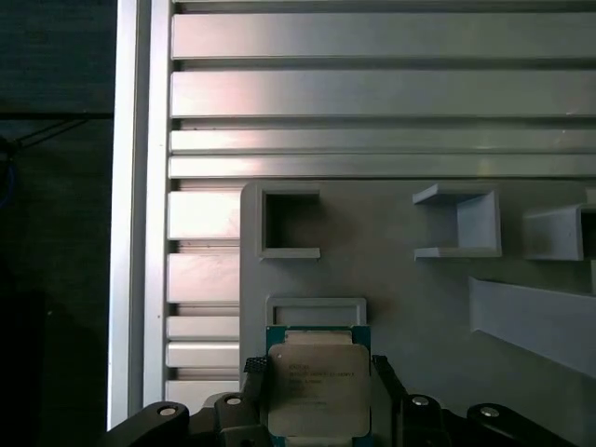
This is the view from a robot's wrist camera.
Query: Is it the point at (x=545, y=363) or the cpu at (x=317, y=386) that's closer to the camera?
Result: cpu at (x=317, y=386)
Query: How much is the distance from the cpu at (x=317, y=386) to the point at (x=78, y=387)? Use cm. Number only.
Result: 116.1
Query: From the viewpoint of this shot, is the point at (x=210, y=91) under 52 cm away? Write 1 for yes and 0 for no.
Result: 1
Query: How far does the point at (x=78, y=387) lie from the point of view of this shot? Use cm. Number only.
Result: 104.4
